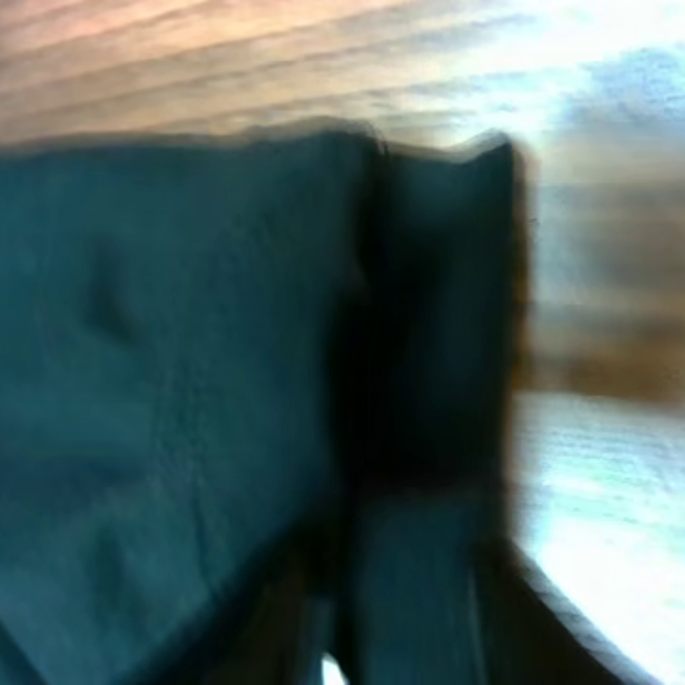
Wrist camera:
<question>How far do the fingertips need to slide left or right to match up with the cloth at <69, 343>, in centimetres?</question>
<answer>Left: 7.6 cm.</answer>
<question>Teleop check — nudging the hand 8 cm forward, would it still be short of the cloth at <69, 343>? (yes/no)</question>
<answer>No.</answer>
